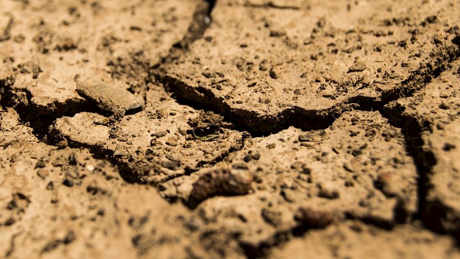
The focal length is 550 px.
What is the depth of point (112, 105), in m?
0.196
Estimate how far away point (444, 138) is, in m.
0.168
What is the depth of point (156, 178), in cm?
17.4
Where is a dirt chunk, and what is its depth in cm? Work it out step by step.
Location: (109, 97)
Edge pixels: (76, 84), (141, 109)
Size in pixels = √((141 - 76)² + (109 - 84)²) = 70 px
Physical size ≈ 2.5 cm
Distance from the camera = focal length · physical size / size in pixels = 550 · 2.5 / 70 = 19.6 cm
